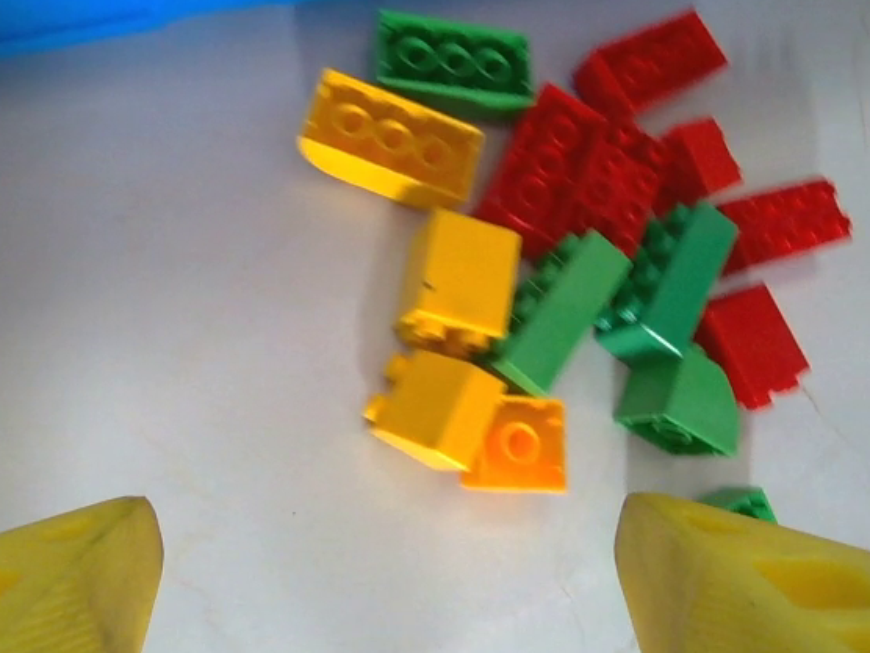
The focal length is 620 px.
Operator: If every pixel's x is replaced by image width minus x, does the red lego located at 744,334 then sit to the right or left of the green lego located at 570,287?
Options: right | left
Robot: left
Operator: If only the right half of the picture were kept, would the long green brick located at 650,321 be cropped out?
Options: no | yes
Robot: no
Operator: If the wrist camera rolled 180 degrees about its lens axis, on which side of the green lego located at 570,287 would the red lego located at 744,334 appear, right or left?
Options: right | left
Robot: left
